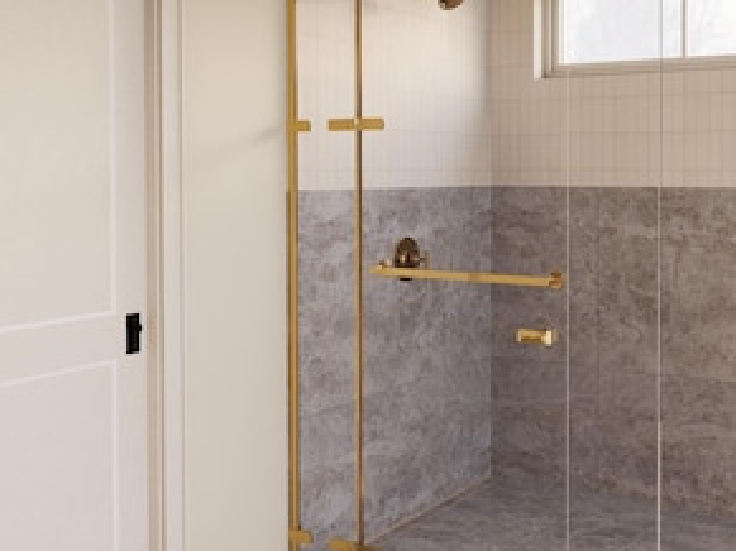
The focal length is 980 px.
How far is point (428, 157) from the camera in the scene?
8.94 ft

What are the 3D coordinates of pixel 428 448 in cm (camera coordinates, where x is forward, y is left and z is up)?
(296, -19, -51)

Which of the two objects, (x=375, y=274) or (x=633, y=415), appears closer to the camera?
(x=633, y=415)

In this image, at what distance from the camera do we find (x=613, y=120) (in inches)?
87.8

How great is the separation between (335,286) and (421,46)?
2.53ft

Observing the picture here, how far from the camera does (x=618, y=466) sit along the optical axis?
7.83 ft

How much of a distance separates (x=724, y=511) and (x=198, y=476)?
1.44 m

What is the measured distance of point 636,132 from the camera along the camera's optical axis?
2201mm

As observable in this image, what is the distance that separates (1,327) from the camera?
2.44 m

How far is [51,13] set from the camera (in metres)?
2.46

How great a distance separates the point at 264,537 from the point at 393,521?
1.26 feet

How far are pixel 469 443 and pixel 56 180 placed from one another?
129cm

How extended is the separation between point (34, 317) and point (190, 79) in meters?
0.74

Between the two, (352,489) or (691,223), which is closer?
(691,223)

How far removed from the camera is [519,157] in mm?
2421

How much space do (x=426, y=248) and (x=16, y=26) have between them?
1161mm

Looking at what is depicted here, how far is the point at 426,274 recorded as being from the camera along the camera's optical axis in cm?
280

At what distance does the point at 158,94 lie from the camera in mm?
2678

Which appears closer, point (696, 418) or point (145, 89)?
point (696, 418)

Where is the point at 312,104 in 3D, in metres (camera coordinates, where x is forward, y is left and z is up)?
(2.99, 0.16, 0.52)

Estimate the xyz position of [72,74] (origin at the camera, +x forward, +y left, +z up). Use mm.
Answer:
(2517, 715, 500)
